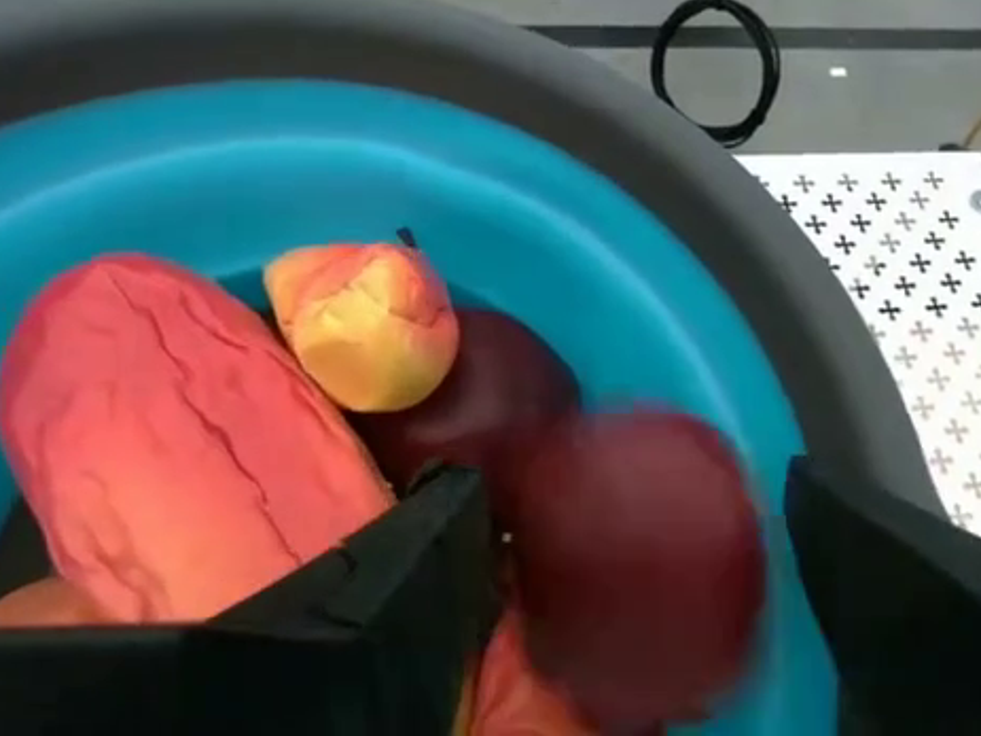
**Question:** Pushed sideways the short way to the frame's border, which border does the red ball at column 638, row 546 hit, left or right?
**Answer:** Right.

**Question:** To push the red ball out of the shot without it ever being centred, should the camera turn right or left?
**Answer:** Left.

